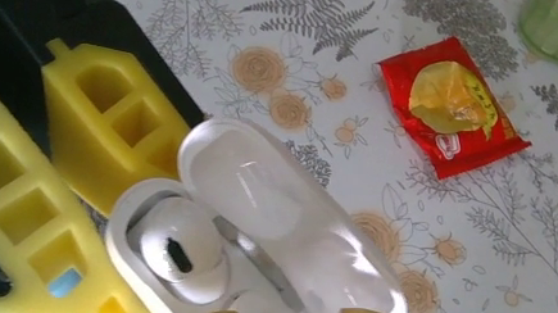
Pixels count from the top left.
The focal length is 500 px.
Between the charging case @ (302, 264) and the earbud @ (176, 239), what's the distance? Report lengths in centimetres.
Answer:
The real-world distance between the charging case @ (302, 264) and the earbud @ (176, 239) is approximately 2.7 cm.
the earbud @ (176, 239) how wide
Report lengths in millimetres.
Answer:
The earbud @ (176, 239) measures 15 mm across.
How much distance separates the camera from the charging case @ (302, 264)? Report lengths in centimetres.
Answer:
From where the picture was taken, the charging case @ (302, 264) is about 10.5 cm away.
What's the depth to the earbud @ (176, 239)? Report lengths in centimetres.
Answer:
The earbud @ (176, 239) lies at roughly 9.8 cm from the camera.
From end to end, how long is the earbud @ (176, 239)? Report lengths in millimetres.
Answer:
The maximum extent of the earbud @ (176, 239) is roughly 22 mm.
